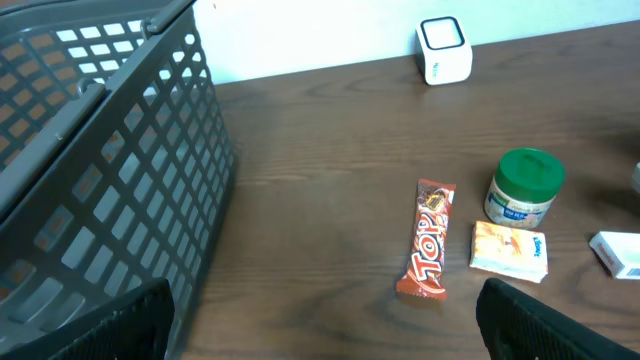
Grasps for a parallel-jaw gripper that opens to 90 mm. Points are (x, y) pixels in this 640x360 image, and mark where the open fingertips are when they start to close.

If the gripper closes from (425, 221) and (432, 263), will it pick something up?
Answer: No

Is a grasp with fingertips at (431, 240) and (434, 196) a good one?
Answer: No

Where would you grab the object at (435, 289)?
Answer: [[406, 229], [454, 238]]

